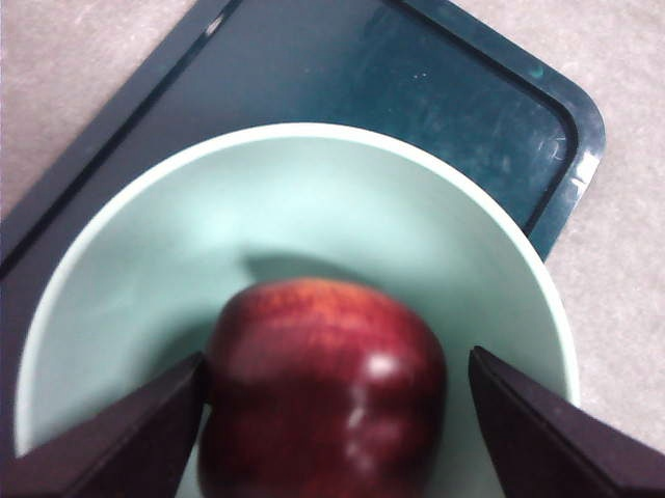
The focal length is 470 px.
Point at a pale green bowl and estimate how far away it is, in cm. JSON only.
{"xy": [312, 187], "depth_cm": 13.2}
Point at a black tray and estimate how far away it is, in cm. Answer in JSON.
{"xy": [416, 73], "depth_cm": 18.4}
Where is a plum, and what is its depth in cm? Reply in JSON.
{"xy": [322, 394], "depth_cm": 9.9}
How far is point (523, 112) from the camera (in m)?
0.184
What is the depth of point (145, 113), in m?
0.171
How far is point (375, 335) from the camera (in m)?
0.105
